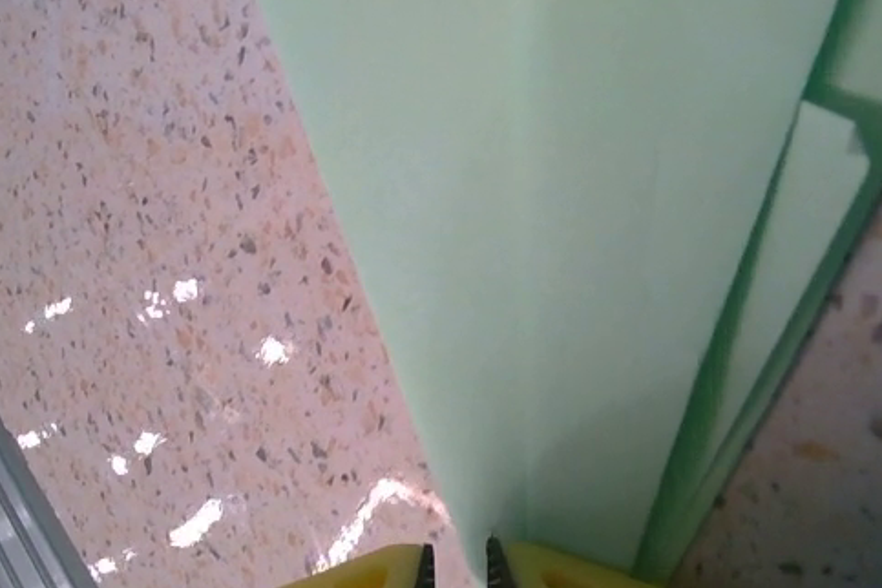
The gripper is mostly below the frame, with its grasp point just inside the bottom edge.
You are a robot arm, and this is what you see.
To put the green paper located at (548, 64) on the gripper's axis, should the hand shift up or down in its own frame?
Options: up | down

up

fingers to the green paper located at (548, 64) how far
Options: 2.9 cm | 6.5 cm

6.5 cm

